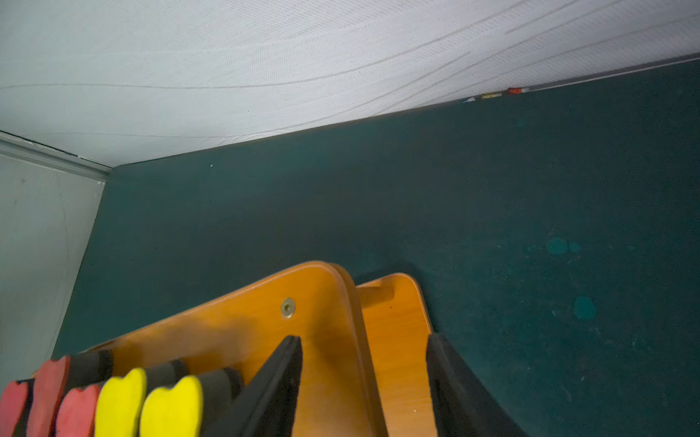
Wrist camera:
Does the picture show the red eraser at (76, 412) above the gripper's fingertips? no
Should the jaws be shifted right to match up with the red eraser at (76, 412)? no
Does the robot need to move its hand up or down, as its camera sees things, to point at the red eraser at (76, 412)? down
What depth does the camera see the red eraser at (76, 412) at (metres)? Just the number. 0.129
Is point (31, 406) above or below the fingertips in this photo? below
